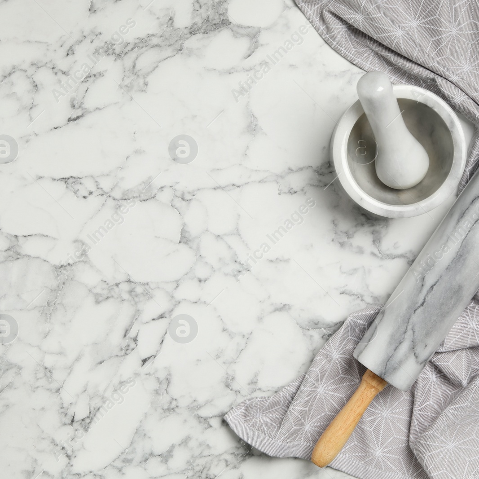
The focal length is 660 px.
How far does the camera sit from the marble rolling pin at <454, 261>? Depth: 23.4 inches.
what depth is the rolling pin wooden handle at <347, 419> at Roughly 23.7 inches.
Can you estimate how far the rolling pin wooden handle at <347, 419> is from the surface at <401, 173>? It's about 9.1 inches.
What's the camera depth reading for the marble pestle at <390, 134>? Depth: 22.8 inches.
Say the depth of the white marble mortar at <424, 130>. Close to 25.2 inches.
